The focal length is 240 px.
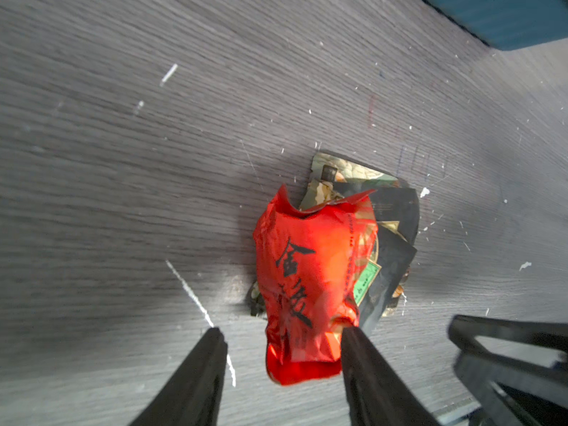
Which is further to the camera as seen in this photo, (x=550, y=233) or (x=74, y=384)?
(x=550, y=233)

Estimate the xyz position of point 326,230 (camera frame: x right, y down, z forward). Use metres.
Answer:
(0.017, 0.007, 0.099)

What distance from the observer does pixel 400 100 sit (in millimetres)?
161

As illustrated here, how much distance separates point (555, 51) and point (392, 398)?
15.21 inches

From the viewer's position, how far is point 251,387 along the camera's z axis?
0.140 metres

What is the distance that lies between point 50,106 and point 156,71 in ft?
0.123

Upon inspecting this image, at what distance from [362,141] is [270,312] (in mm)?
108

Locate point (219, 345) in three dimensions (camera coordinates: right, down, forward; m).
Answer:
(-0.024, 0.046, 0.090)

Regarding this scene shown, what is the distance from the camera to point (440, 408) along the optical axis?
0.836 ft

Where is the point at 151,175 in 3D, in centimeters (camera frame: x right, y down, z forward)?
(-5.5, -1.5, 9.8)

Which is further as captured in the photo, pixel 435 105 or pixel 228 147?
pixel 435 105

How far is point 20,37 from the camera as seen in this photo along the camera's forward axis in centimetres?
7.4

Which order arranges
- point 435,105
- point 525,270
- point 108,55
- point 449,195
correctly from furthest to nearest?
point 525,270
point 449,195
point 435,105
point 108,55

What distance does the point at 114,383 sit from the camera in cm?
10.4

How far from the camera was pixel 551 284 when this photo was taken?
14.29 inches

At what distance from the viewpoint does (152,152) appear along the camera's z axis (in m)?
0.097

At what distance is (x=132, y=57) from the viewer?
89 mm

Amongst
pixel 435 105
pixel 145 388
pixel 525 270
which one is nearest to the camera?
pixel 145 388

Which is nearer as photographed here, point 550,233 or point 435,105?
point 435,105

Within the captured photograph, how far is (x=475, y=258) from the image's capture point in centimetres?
24.3

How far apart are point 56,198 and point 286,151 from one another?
9.7cm

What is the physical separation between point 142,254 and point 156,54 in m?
0.077
